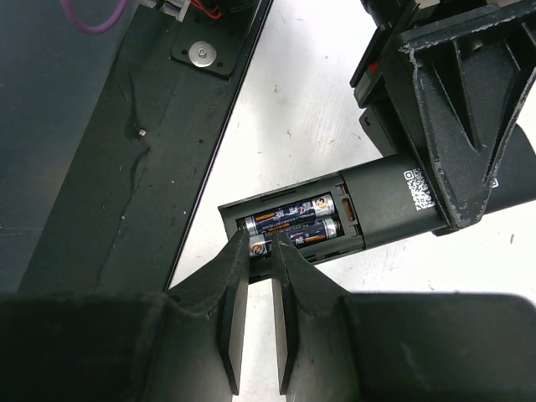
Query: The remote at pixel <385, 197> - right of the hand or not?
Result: yes
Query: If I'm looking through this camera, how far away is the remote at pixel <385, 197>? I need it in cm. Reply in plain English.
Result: As far as I can tell, the remote at pixel <385, 197> is 14.8 centimeters from the camera.
